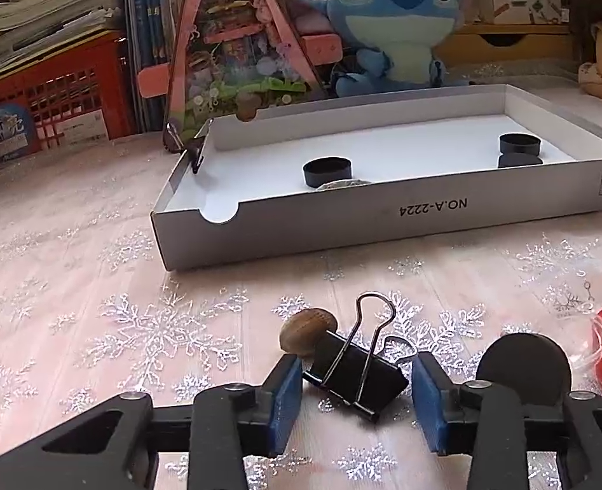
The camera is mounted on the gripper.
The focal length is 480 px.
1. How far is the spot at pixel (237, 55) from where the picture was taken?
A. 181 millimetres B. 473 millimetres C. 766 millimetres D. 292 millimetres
B
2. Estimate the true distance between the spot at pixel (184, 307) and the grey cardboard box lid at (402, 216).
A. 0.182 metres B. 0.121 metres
B
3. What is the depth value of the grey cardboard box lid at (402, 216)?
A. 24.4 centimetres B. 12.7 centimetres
A
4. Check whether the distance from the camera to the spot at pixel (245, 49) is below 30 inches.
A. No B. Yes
B
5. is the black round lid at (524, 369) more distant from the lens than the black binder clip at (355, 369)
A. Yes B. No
B
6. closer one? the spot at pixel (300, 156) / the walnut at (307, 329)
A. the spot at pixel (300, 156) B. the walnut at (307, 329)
B
